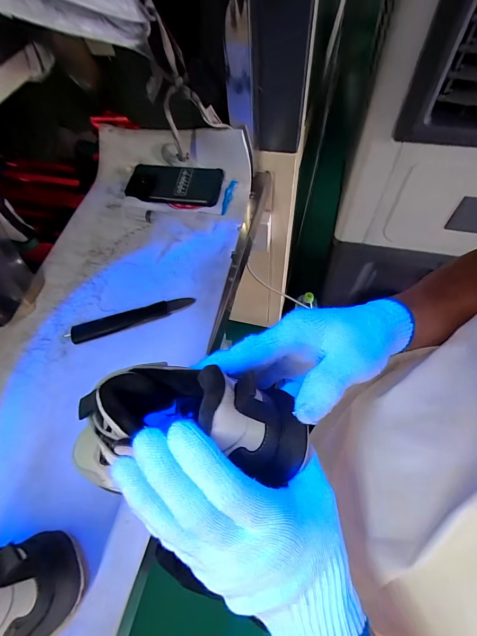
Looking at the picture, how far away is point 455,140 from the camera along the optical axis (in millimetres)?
545

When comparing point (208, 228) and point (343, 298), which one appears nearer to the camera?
point (208, 228)

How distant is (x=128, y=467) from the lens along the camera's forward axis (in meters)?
0.207

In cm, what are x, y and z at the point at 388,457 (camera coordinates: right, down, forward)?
(13.7, 12.7, 28.8)

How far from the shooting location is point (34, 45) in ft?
1.356

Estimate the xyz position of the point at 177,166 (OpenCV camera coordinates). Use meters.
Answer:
(-0.111, -0.277, 0.577)

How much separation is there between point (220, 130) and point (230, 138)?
0.020 meters

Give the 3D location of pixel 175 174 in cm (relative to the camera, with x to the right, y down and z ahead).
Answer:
(-11.5, -26.3, 57.6)

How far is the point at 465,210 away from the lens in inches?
25.89

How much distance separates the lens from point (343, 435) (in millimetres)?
327

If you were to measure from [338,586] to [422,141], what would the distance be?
25.67 inches

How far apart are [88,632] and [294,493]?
0.244 m

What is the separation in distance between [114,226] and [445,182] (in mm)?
631

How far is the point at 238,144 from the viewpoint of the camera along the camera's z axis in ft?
1.713

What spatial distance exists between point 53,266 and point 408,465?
538 mm

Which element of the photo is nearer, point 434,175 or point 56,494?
point 56,494

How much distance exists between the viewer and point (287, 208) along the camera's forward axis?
2.235 ft

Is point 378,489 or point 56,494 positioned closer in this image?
point 378,489

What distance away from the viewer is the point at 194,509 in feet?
0.613

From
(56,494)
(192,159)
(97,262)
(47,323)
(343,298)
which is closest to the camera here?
(56,494)

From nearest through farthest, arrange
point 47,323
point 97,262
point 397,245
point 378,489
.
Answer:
point 378,489 → point 47,323 → point 97,262 → point 397,245

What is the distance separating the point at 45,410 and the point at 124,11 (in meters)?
0.444

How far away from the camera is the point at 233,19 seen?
490 mm
